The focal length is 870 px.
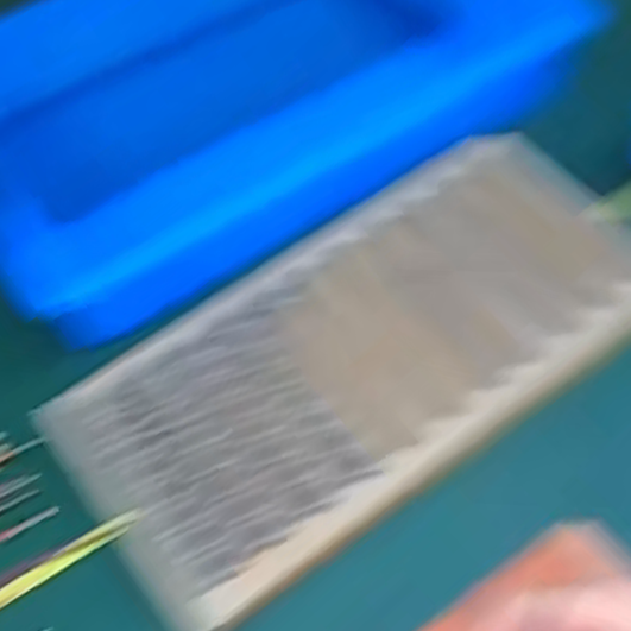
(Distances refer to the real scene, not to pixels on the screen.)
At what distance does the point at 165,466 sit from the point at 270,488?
0.061m

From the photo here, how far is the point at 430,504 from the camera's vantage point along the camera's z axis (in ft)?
1.566

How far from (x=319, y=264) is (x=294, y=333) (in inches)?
2.14

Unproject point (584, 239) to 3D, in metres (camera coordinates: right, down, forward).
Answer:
(0.175, -0.050, 0.566)

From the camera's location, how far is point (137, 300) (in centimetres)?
69.8

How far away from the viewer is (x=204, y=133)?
726mm

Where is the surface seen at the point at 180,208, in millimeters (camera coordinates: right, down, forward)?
(-113, -90, 727)

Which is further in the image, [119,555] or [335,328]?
[335,328]

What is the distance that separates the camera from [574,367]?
1.714 feet

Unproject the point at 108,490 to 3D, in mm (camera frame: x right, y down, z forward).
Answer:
(-115, 97, 488)

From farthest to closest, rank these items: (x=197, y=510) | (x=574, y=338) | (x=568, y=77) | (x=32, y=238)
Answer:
(x=32, y=238), (x=568, y=77), (x=574, y=338), (x=197, y=510)

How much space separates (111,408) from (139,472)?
4.6cm

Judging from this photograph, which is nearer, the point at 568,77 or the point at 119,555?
the point at 119,555

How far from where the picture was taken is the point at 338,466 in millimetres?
488

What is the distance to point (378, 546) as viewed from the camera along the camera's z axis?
0.467 m

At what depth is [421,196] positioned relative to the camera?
1.949ft

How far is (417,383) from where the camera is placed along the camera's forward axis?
51.5cm

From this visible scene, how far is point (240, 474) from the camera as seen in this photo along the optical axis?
48.7cm

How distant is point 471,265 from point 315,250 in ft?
0.335

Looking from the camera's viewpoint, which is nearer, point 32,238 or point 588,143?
point 588,143

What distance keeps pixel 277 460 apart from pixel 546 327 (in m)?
0.185

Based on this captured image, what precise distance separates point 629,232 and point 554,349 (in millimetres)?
105

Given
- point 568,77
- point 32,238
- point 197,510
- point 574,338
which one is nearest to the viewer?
point 197,510
